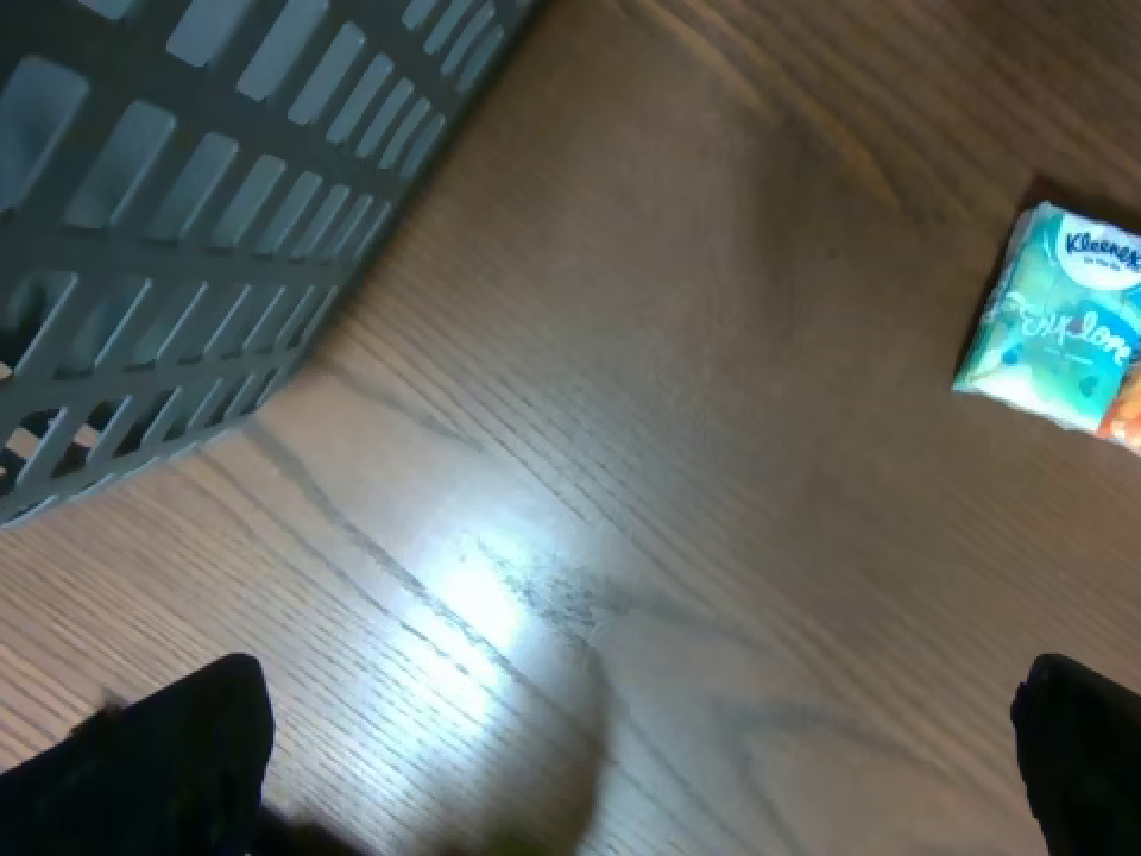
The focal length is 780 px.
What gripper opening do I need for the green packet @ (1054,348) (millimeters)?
About 54 millimeters, judging by the image.
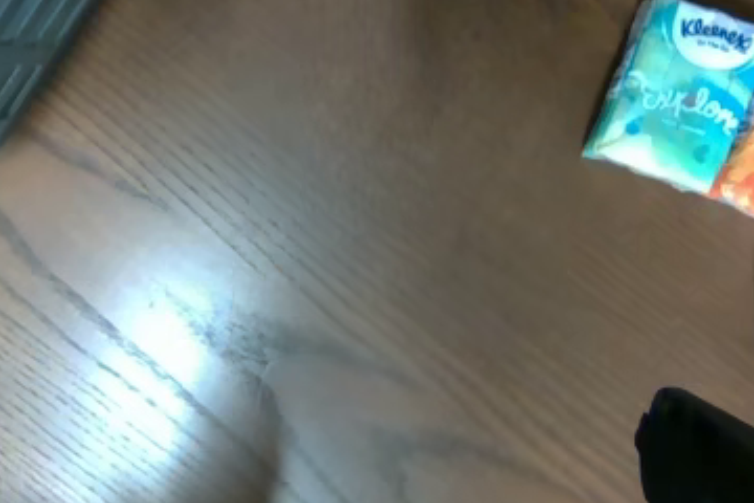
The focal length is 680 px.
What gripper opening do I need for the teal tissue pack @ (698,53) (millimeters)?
About 54 millimeters, judging by the image.
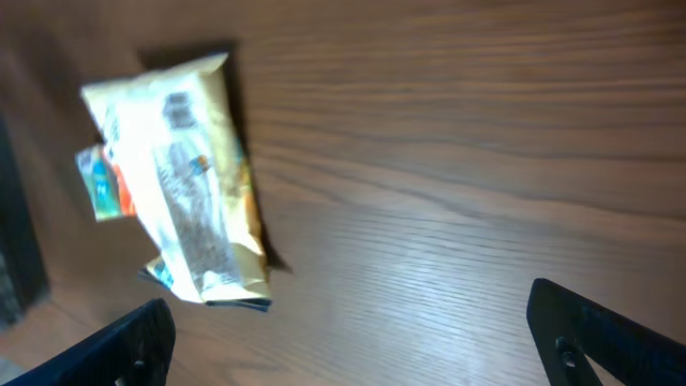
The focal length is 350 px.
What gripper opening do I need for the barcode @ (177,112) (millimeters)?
About 19 millimeters, judging by the image.
